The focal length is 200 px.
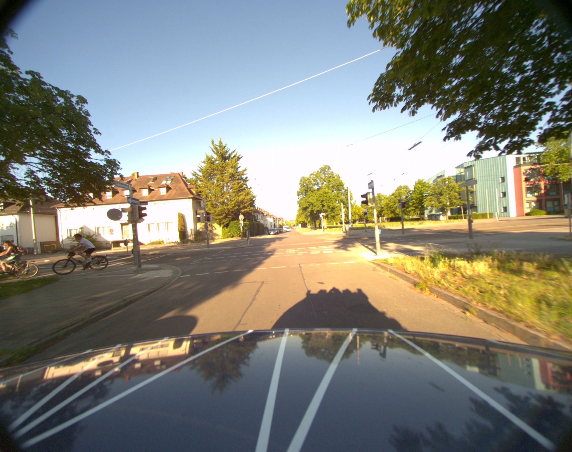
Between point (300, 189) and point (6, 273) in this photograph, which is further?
point (300, 189)

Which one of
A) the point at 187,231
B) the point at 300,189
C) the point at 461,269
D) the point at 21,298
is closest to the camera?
the point at 461,269

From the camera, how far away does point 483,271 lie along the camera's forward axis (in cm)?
480

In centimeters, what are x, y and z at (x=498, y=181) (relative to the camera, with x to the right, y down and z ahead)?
(4670, -1025, 4429)

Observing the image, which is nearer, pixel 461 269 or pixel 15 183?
pixel 461 269

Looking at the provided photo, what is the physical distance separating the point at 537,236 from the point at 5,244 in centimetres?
2688

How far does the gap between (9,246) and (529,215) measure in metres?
68.2

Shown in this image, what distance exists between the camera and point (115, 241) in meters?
32.7

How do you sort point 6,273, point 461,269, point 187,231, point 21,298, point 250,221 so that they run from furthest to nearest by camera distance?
point 250,221 → point 187,231 → point 6,273 → point 21,298 → point 461,269

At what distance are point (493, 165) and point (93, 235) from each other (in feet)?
264

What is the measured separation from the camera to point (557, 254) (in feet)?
22.1

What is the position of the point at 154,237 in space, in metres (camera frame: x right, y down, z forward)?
(-22.03, 1.56, 33.25)

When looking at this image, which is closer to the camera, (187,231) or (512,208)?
(187,231)

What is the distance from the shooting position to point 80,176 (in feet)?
31.1

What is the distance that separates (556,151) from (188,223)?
68.0 m

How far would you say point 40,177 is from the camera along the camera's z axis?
774 centimetres

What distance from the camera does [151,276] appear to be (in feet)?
28.1

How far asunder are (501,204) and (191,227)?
6399cm

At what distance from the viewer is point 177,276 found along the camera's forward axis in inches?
324

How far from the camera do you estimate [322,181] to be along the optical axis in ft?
134

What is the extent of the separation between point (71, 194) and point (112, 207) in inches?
1222

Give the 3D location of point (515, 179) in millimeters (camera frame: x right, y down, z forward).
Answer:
(47938, -10163, 42197)

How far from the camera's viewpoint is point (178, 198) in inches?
1303
